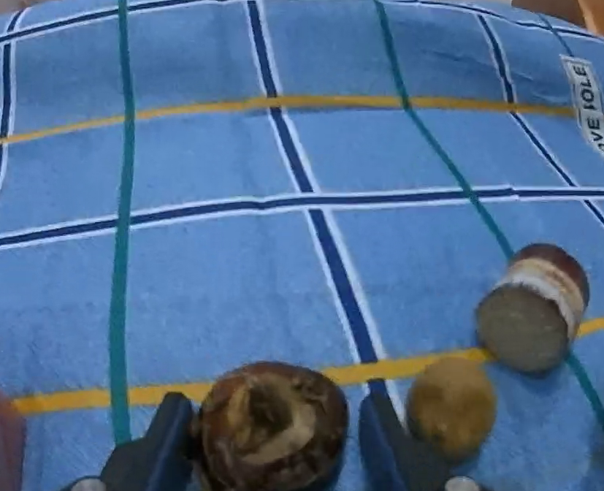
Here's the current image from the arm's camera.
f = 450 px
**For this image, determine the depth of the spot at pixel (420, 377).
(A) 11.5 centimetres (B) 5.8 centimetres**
A

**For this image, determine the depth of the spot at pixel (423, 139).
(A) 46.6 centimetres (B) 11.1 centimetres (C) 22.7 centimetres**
C

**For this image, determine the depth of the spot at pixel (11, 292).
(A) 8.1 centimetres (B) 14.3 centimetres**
B

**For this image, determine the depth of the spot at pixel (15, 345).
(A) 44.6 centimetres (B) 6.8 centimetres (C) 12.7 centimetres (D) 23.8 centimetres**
C

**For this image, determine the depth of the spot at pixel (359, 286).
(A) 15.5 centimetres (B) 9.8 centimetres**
A

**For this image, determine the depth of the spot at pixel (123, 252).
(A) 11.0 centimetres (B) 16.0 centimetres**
B

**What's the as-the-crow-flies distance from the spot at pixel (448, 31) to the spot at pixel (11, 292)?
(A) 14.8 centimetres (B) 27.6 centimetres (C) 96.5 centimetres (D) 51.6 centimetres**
B

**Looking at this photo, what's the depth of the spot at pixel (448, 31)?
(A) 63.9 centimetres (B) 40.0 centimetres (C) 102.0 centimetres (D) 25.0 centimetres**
D

